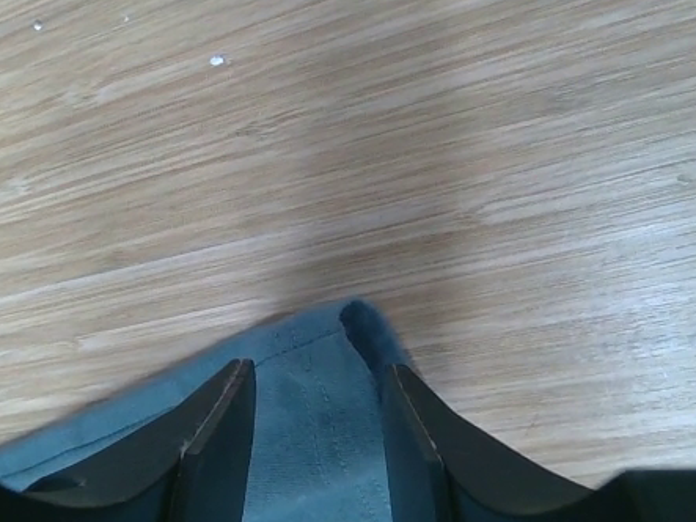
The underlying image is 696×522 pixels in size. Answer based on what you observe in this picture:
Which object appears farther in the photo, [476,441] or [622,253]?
[622,253]

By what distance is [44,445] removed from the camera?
201 mm

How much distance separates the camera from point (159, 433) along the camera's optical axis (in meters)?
0.092

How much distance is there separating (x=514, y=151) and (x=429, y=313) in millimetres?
46

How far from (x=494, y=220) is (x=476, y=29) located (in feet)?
0.146

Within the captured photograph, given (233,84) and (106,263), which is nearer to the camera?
(233,84)

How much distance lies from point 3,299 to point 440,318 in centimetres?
13.7

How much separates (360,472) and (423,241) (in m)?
0.070

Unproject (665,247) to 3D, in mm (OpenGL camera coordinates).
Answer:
(75, 3, -147)

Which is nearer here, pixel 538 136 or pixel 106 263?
pixel 538 136

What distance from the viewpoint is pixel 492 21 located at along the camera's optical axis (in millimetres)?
144

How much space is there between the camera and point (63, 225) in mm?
179

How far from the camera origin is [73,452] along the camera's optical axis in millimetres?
199

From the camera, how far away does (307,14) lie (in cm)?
15.2

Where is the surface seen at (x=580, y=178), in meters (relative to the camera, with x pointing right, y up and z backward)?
(0.055, 0.019, -0.148)

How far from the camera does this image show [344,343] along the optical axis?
16.9 centimetres

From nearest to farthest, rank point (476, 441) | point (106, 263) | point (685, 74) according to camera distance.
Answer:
1. point (476, 441)
2. point (685, 74)
3. point (106, 263)

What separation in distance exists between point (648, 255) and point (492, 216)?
0.038 m

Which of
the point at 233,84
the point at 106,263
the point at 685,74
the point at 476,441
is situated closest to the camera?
the point at 476,441

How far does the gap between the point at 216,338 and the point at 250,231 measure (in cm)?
3.4

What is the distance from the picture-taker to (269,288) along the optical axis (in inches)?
6.72

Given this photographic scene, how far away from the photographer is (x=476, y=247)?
0.156m

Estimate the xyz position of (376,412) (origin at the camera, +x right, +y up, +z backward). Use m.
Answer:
(0.008, -0.043, -0.171)
